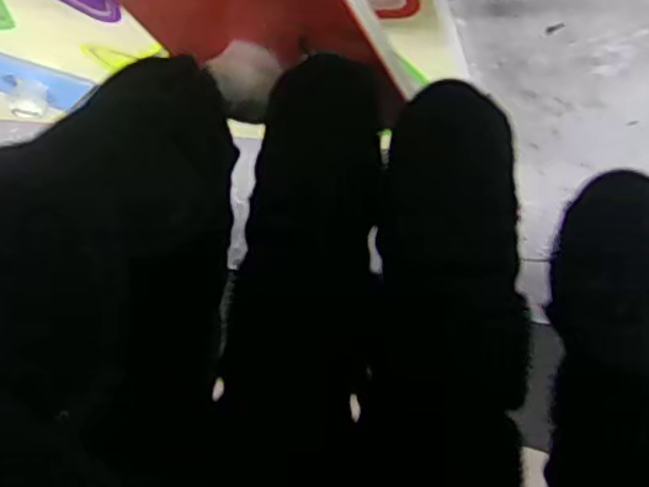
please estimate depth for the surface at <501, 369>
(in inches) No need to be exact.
4 inches.
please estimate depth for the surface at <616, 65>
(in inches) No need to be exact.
6 inches.
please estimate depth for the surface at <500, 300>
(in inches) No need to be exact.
4 inches.
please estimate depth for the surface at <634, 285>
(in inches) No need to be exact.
4 inches.
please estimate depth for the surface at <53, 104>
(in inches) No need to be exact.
9 inches.
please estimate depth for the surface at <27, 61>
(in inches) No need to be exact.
8 inches.
